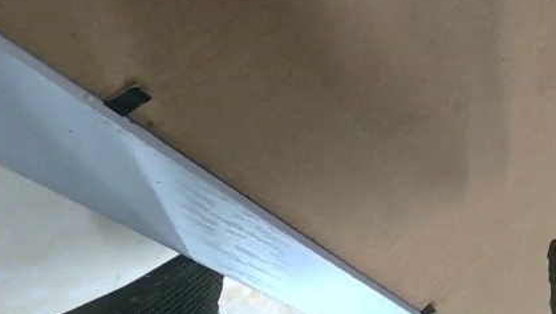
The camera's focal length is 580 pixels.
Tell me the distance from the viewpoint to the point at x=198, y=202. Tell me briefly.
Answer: Somewhere near 13.2 centimeters.
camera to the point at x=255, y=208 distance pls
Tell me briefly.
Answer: Estimated at 14.1 centimeters.
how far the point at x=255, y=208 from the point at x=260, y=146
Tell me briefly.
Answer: About 1.7 centimeters apart.
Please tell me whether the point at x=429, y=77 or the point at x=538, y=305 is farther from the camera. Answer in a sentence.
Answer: The point at x=538, y=305 is deeper.
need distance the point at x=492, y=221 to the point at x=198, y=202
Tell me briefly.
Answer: About 10.2 centimeters.
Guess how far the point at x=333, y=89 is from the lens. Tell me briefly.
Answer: Approximately 13.0 centimeters.
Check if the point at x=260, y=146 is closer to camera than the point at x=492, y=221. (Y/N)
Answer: Y
